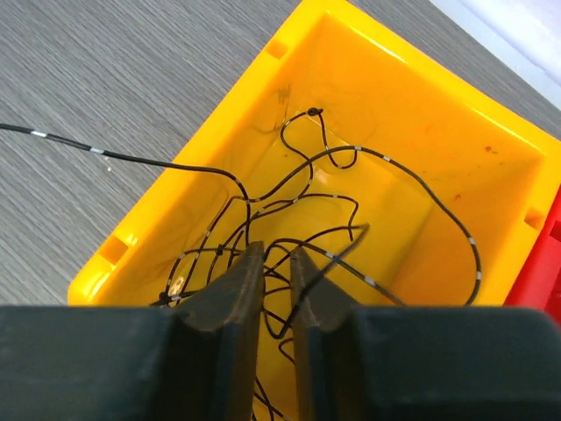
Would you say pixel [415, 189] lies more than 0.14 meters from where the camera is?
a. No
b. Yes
b.
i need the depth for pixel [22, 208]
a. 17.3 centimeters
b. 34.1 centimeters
a.
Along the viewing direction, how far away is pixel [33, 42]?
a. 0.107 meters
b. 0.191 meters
b.
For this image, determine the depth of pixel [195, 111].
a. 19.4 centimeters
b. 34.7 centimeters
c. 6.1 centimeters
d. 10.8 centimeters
a.
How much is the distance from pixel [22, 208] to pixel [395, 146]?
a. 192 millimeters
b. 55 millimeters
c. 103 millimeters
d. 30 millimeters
a.
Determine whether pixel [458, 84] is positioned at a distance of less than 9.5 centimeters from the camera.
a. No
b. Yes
a.
